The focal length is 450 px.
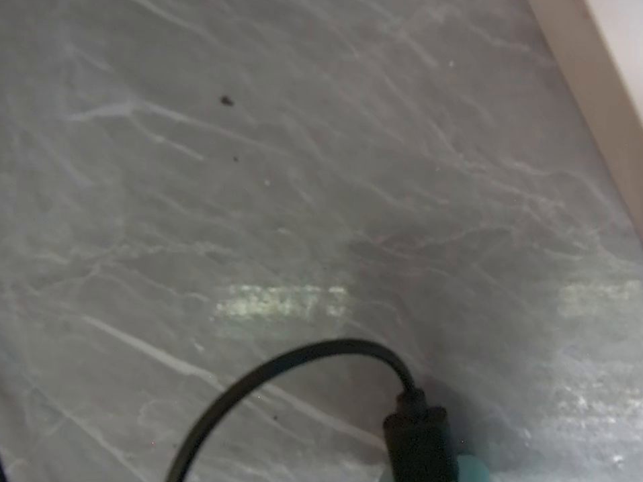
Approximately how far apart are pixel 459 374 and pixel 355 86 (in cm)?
6.1

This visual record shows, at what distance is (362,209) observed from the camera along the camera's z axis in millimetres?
96

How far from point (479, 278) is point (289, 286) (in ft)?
0.137

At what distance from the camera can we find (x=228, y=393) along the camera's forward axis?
113mm

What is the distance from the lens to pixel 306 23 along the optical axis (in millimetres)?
93

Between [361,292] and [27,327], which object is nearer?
[361,292]

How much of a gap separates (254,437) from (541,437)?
0.069m

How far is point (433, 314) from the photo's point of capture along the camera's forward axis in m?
0.096

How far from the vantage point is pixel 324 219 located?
3.90 inches

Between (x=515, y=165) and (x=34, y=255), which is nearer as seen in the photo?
(x=515, y=165)

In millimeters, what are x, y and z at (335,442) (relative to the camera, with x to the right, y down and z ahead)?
(4, 46, 109)

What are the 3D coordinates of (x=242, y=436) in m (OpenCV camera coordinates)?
(-0.018, 0.045, 0.115)

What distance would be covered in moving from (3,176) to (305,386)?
76 mm

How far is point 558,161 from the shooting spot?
3.27 inches

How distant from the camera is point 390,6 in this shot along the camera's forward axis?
0.287 feet

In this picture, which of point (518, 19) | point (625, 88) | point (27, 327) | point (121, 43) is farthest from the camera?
point (27, 327)

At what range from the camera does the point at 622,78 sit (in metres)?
0.057

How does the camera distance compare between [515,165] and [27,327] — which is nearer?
[515,165]

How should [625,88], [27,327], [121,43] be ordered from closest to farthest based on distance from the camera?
1. [625,88]
2. [121,43]
3. [27,327]

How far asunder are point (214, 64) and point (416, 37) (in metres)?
0.040

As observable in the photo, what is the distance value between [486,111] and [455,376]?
5.4 cm

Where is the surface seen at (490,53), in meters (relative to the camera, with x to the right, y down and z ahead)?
(0.032, -0.033, 0.084)

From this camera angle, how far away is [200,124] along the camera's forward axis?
0.102 m
